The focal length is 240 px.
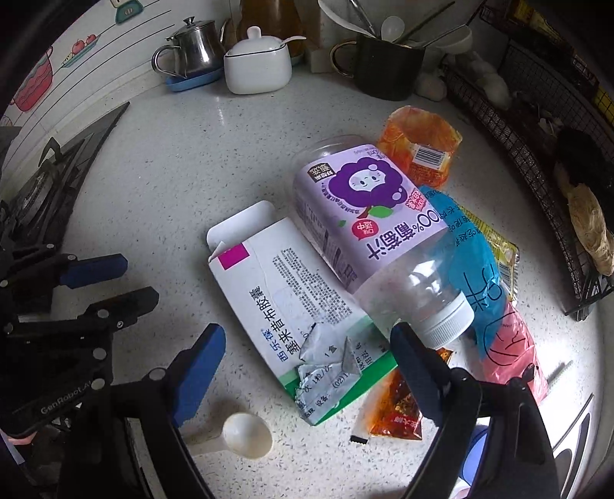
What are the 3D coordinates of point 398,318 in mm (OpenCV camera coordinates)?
(45, 28, 108)

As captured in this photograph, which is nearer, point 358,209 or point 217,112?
point 358,209

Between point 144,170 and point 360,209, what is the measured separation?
0.753 ft

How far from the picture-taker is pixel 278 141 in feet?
0.640

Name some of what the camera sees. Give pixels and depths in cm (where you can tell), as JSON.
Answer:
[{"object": "opened white carton", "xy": [291, 307], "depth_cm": 11.2}, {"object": "white plastic scoop", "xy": [245, 438], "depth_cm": 9.9}, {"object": "clear bottle", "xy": [365, 230]}, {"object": "orange wrapper", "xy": [422, 146], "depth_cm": 12.8}, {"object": "red sauce packet", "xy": [395, 411], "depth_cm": 10.6}]

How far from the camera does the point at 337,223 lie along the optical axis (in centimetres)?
10.7

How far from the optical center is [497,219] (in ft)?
0.535

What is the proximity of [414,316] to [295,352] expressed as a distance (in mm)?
60

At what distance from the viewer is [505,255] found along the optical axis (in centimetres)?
14.3

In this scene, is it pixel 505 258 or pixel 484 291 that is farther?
pixel 505 258

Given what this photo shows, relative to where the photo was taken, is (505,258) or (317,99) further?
(317,99)

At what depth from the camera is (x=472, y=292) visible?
0.369 feet

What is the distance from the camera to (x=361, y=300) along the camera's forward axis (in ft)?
0.364

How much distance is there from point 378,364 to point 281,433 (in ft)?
0.229

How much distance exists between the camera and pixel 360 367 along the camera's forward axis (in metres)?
0.098

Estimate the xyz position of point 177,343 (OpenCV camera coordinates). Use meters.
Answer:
(-0.084, 0.052, 0.126)

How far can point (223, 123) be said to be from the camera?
21.3cm

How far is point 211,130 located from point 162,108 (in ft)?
0.532
